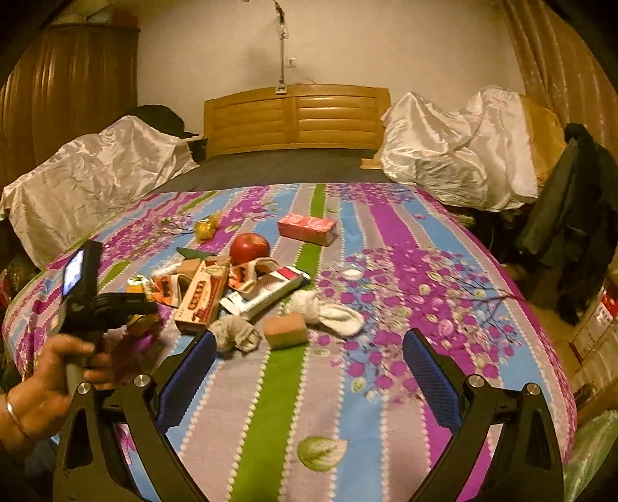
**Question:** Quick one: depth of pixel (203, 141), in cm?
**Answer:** It's roughly 168.6 centimetres from the lens.

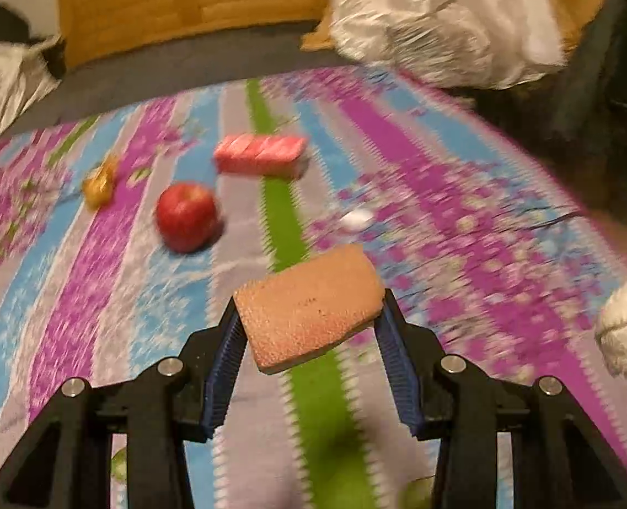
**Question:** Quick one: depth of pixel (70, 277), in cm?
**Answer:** It's roughly 33.4 centimetres from the lens.

